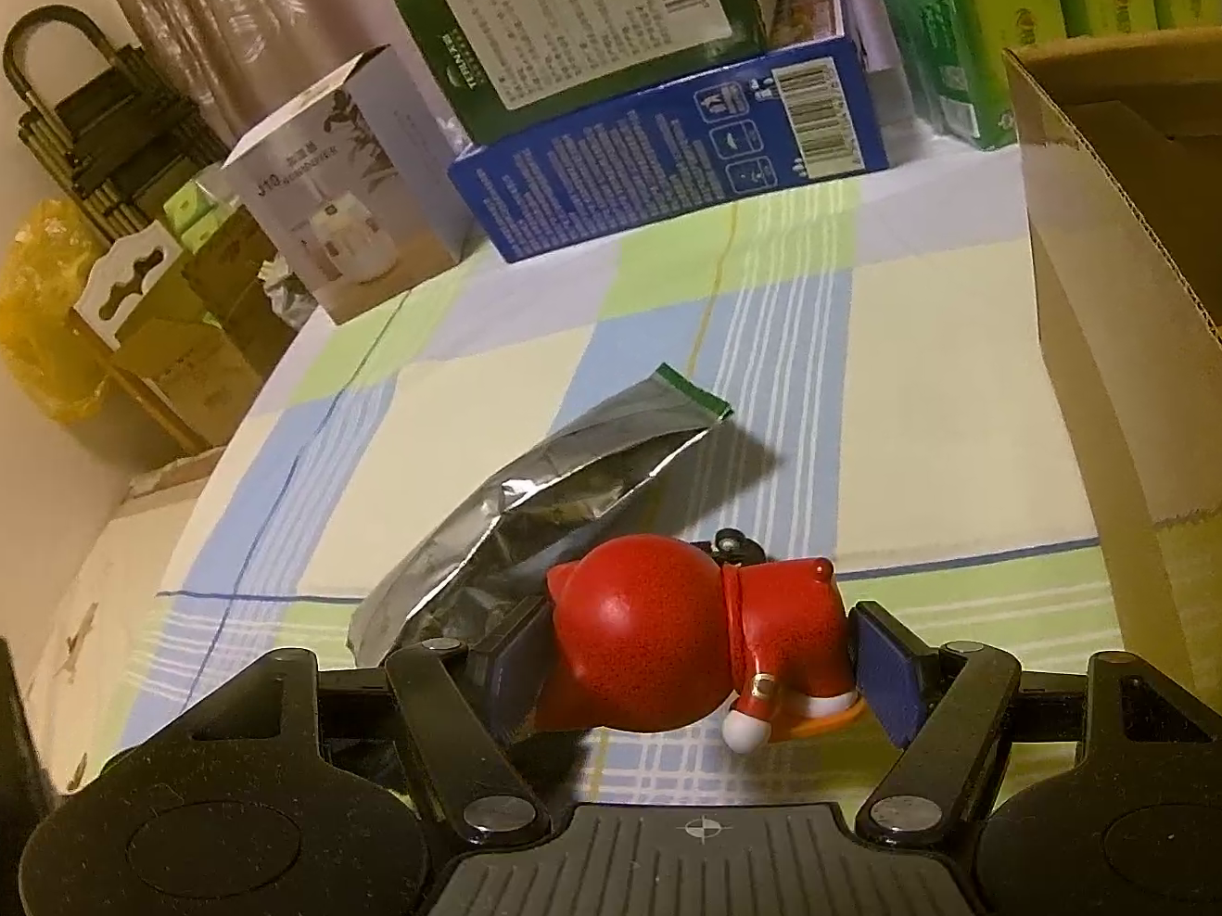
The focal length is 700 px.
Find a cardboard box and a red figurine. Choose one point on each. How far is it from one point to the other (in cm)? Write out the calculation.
Cardboard box: at (340, 176), depth ~ 45.0 cm
Red figurine: at (659, 628), depth ~ 12.1 cm
Difference across the image ~ 35.9 cm
Depth difference = 45.0 - 12.1 = 32.9 cm
Straight-line distance = sqrt(difference across the image**2 + depth difference**2) = sqrt(35.9**2 + 32.9**2) = 48.7 cm
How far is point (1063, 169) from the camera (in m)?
0.146
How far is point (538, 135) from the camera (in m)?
0.403
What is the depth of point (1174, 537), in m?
0.114
